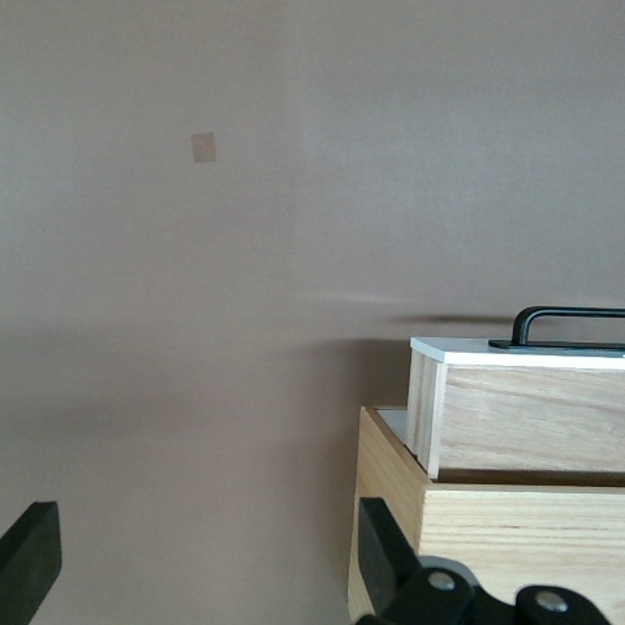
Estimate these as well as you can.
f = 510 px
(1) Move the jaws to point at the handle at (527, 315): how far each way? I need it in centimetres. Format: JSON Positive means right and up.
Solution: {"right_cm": 23.7, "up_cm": 4.3}
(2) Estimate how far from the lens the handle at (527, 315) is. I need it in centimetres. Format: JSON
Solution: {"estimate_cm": 40.0}
